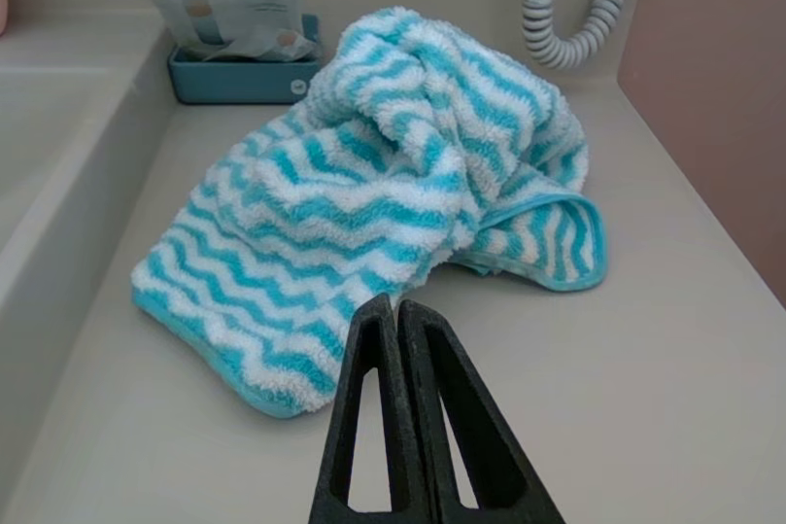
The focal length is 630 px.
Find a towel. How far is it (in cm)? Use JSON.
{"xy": [416, 172], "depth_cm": 27.0}
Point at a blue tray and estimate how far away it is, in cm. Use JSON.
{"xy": [209, 83], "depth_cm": 45.2}
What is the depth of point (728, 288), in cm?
33.9
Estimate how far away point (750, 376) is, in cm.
29.8
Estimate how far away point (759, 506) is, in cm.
25.1
